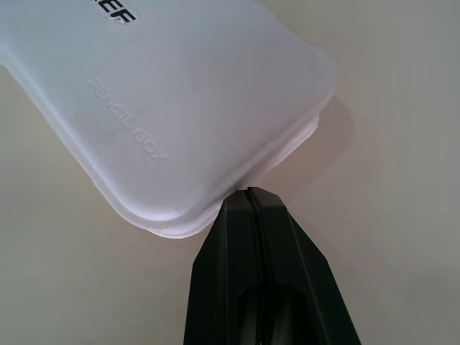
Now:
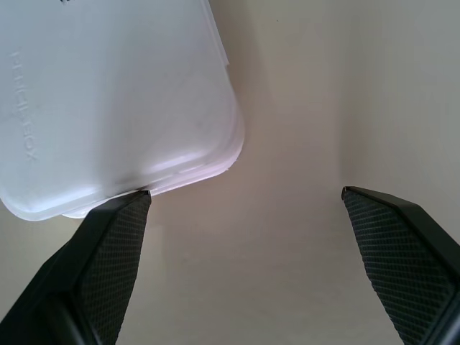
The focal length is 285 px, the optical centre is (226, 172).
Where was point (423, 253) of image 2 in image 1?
on the gripper
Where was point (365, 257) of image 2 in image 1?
on the gripper
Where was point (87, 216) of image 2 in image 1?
on the gripper
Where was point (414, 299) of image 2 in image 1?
on the gripper
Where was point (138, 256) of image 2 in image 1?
on the gripper
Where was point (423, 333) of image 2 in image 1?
on the gripper
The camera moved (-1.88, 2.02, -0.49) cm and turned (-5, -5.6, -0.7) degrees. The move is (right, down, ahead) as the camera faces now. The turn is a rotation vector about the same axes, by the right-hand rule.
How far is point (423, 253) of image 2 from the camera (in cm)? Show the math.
Match in image 1: it moves with the camera, so can't triangulate
Estimated depth ~ 6.2 cm
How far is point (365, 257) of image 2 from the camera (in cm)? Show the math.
Match in image 1: it moves with the camera, so can't triangulate
Estimated depth ~ 8.6 cm
